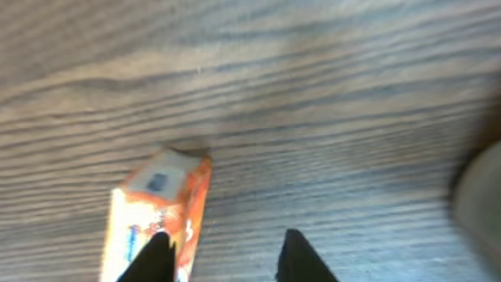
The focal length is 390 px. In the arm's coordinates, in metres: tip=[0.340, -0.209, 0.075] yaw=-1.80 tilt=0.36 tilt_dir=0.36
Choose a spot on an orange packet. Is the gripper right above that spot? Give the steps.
Orange packet: pixel (159, 197)
Going straight down, the gripper lands at: (255, 162)
Gap right in the picture ≈ -0.026 m
Gap up in the picture ≈ 0.000 m
Picture right, in the arm's axes = (cos(yaw), sin(yaw)) = (cos(-1.80), sin(-1.80)) = (-0.227, -0.974)
Picture up, in the arm's axes = (-sin(yaw), cos(yaw)) = (0.974, -0.227)
Move = gap right * picture right + gap up * picture up = -0.026 * (-0.227, -0.974) + 0.000 * (0.974, -0.227) = (0.006, 0.025) m
New position = tip + move = (0.340, -0.209) + (0.006, 0.025) = (0.346, -0.184) m
Length of the move = sqrt(0.006^2 + 0.025^2) = 0.026 m
Lined up (within 0.02 m)? 0.026 >= 0.02, so no
